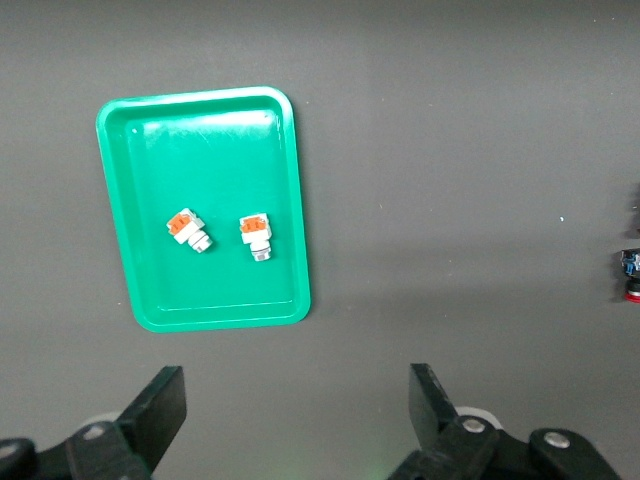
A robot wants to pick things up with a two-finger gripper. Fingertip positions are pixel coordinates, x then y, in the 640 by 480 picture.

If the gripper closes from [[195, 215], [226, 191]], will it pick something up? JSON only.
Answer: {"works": false, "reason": "finger_hits_object"}

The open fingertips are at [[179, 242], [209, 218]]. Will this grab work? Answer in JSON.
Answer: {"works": true}

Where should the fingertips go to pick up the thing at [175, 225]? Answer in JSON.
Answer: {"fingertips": [[169, 215], [219, 244]]}

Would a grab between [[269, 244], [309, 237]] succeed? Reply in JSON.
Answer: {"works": false, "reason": "finger_hits_object"}

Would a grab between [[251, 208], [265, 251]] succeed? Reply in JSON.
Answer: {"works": false, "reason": "finger_hits_object"}

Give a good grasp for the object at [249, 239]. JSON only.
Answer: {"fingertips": [[240, 239], [279, 231]]}

